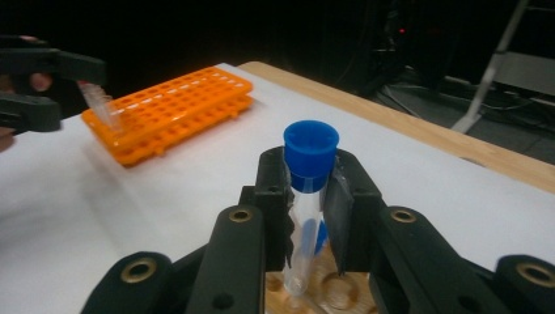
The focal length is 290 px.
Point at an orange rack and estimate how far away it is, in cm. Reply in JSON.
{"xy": [168, 111], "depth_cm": 41.5}
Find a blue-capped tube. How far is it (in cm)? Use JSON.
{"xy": [310, 138], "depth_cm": 7.7}
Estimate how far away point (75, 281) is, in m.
0.263
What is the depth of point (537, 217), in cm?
30.5
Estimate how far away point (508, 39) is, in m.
1.292
